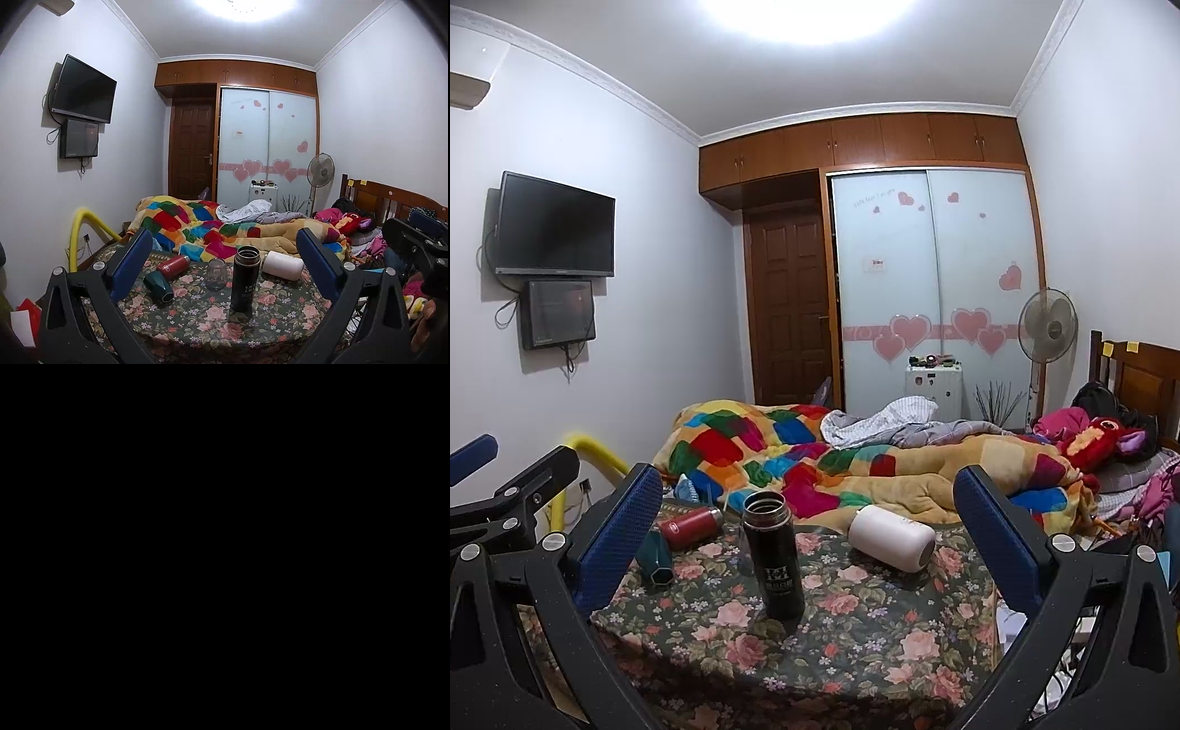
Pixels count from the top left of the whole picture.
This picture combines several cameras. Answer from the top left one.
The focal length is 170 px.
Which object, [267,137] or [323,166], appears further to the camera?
[267,137]

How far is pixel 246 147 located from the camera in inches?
93.97

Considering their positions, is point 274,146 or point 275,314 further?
point 274,146

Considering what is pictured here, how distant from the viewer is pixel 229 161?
2426 mm

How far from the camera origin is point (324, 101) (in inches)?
80.20

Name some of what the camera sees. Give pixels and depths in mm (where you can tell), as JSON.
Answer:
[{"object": "black flask", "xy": [244, 280], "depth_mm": 351}, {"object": "dark green cup", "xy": [157, 285], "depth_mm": 397}, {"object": "red bottle", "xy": [174, 265], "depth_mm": 512}, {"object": "floral table", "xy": [279, 316], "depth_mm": 347}, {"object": "patchwork quilt", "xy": [195, 223], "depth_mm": 1160}, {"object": "clear glass cup", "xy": [216, 274]}]

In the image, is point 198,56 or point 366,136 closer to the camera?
point 366,136

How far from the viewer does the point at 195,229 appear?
3.518ft

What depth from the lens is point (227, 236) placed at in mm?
1015

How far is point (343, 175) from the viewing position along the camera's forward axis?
155.7cm

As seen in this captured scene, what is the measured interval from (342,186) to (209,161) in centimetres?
216.8

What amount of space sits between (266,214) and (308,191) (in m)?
1.58

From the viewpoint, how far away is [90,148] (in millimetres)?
1079

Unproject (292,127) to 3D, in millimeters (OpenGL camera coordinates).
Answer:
(988, 783, -2304)

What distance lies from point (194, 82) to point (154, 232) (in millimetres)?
2225

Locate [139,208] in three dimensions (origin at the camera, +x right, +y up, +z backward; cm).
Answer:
(-63.6, -21.0, -116.0)

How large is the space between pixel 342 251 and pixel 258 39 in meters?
2.40

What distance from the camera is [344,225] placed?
1.01 meters
